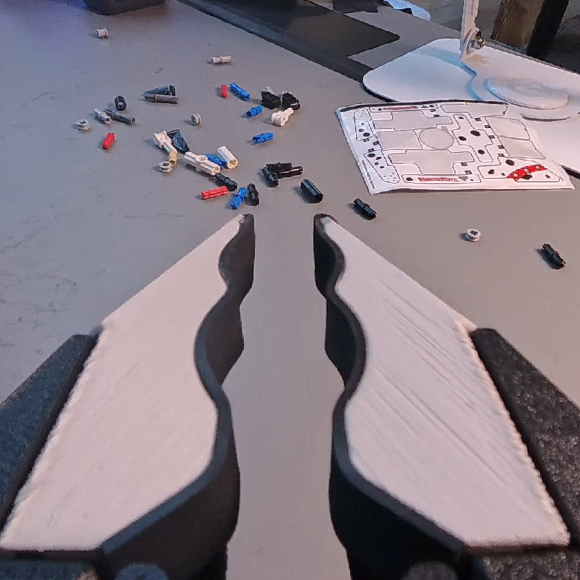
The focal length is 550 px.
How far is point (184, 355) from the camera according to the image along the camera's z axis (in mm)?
90

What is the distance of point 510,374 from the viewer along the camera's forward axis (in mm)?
87

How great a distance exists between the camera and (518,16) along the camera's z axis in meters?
2.396

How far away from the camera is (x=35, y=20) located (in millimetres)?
503

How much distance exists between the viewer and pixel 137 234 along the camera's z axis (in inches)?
11.52

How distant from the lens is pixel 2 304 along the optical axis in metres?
0.251

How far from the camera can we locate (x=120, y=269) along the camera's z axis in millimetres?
272

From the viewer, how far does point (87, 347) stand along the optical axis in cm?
9.2

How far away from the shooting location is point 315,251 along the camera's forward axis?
14.1 centimetres
